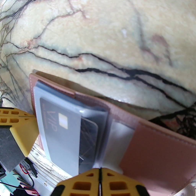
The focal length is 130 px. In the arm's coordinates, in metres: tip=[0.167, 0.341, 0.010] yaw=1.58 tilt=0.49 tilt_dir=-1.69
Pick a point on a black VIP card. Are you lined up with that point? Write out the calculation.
Black VIP card: pixel (53, 122)
Spot straight below the gripper: (105, 161)
Offset right in the picture ≈ -0.042 m
Offset up in the picture ≈ 0.026 m
Picture right, in the arm's axes = (cos(yaw), sin(yaw)) = (cos(1.58), sin(1.58)) = (-0.009, 1.000)
Picture up, in the arm's axes = (-sin(yaw), cos(yaw)) = (-1.000, -0.009)
Move = offset right · picture right + offset up · picture up = -0.042 · (-0.009, 1.000) + 0.026 · (-1.000, -0.009) = (-0.026, -0.042) m
New position = tip + move = (0.167, 0.341) + (-0.026, -0.042) = (0.141, 0.299) m
Length of the move = √((-0.026)² + (-0.042)²) = 0.049 m
Lined up (within 0.02 m)? 0.049 ≥ 0.02, so no
